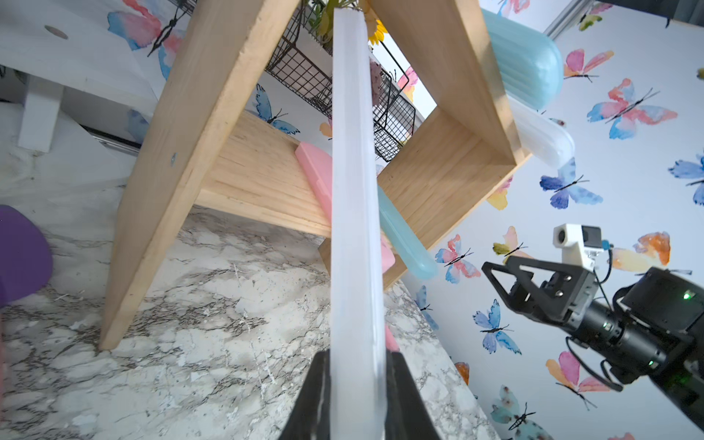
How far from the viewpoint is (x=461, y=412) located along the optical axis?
0.574 metres

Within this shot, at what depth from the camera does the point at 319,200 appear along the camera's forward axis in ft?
0.978

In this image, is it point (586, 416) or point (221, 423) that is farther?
point (586, 416)

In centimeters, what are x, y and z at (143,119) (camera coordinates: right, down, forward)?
(-40.2, -18.7, 46.8)

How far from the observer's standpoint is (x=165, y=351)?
0.279m

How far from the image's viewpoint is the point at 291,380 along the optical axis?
355 mm

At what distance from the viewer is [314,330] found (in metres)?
0.443

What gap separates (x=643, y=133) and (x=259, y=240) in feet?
3.035

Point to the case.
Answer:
(356, 228)

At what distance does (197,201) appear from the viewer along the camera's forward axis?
182 millimetres

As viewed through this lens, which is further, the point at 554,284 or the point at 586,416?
the point at 586,416

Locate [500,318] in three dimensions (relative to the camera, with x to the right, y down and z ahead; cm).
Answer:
(42.6, 25.7, 72.4)

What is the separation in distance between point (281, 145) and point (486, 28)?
0.256 metres

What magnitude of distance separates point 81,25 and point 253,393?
479 mm

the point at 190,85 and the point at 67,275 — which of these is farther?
the point at 67,275

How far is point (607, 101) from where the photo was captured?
25.32 inches

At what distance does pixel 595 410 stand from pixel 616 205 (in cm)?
46.0

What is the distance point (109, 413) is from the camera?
0.729 feet
